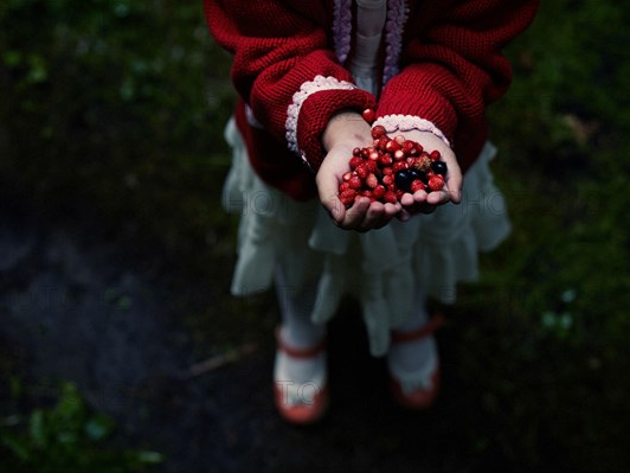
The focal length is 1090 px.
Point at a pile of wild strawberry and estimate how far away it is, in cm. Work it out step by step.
Position in the image: (391, 170)
Endpoints: (341, 181), (443, 161)
Size in the image = sqrt((443 - 341)^2 + (181 - 161)^2) = 104 px
True size ≈ 9.4 cm
Depth = focal length * true size / size in the image = 1090 * 9.4 / 104 = 98.5 cm
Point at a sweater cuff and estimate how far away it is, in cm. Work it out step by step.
Position in the image: (320, 114)
Endpoints: (290, 149), (347, 82)
Size in the image = sqrt((347 - 290)^2 + (149 - 82)^2) = 88 px
True size ≈ 8.3 cm
Depth = focal length * true size / size in the image = 1090 * 8.3 / 88 = 102.8 cm
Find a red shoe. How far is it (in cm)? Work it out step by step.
Position in the image: (303, 394)
Endpoints: (277, 328), (304, 424)
Size in the image = sqrt((304 - 277)^2 + (424 - 328)^2) = 100 px
True size ≈ 13.8 cm
Depth = focal length * true size / size in the image = 1090 * 13.8 / 100 = 150.4 cm
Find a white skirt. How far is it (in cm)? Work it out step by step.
Position in the image: (355, 253)
Endpoints: (237, 241), (495, 245)
Size in the image = sqrt((495 - 237)^2 + (245 - 241)^2) = 258 px
True size ≈ 30.6 cm
Depth = focal length * true size / size in the image = 1090 * 30.6 / 258 = 129.3 cm
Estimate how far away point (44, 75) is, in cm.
178.3
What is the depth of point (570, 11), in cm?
183.7
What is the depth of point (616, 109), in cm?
175.7
